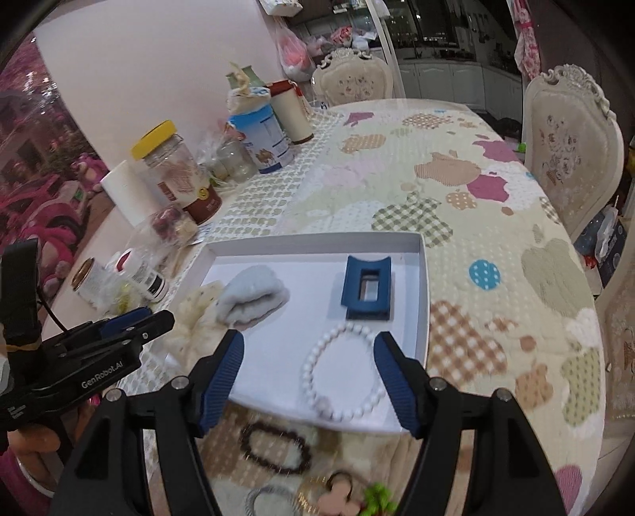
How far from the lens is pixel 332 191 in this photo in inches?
16.19

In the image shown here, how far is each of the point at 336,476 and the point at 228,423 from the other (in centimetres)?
13.2

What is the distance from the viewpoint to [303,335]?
25.7cm

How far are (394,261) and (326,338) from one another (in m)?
0.122

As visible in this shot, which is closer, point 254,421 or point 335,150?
point 254,421

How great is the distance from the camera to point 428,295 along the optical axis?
7.91 inches

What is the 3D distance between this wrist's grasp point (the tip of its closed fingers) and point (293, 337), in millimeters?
136

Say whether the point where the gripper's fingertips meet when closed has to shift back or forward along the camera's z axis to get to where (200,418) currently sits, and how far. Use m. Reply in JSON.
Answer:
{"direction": "back", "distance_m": 0.066}

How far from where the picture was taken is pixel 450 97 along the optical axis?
203.1cm

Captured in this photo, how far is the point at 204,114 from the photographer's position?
0.629 metres

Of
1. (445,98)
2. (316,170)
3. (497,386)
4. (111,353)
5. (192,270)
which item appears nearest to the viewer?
(111,353)

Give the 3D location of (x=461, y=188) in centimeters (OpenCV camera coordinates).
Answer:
(24.5, -13.1, 31.1)

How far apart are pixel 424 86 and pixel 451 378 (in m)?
3.282

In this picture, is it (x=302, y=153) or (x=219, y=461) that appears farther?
(x=302, y=153)

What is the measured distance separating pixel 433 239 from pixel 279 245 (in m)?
0.208

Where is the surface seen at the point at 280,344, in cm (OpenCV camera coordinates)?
(-2.8, 8.1, 25.9)

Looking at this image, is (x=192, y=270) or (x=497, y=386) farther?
(x=192, y=270)

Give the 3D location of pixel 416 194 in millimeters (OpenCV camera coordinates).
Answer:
(171, -119, 336)

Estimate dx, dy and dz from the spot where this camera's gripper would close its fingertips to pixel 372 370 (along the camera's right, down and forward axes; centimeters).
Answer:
(6.1, 5.7, 7.9)

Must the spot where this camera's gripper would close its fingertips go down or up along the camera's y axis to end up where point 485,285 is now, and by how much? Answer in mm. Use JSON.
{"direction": "up", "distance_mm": 21}

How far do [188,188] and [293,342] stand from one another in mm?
414

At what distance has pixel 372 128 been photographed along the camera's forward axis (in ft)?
1.796

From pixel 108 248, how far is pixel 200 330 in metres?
0.378

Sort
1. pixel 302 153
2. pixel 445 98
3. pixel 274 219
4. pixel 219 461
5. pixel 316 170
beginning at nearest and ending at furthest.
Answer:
pixel 219 461, pixel 274 219, pixel 316 170, pixel 302 153, pixel 445 98

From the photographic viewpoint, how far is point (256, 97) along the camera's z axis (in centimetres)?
40.2

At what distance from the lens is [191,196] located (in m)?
0.481

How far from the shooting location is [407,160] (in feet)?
1.318
